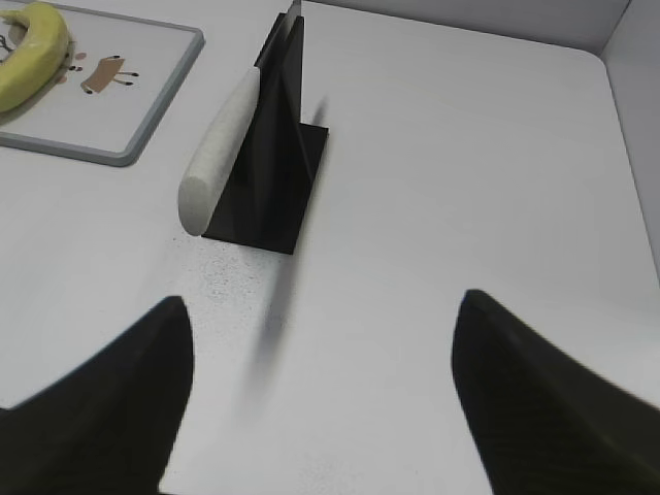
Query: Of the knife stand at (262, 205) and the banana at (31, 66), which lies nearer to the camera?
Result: The knife stand
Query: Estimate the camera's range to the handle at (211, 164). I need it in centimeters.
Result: 26.5cm
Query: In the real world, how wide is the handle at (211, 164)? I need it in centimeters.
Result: 2.1cm
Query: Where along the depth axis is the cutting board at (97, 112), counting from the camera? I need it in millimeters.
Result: 487mm
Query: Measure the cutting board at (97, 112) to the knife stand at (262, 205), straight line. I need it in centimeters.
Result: 21.3cm
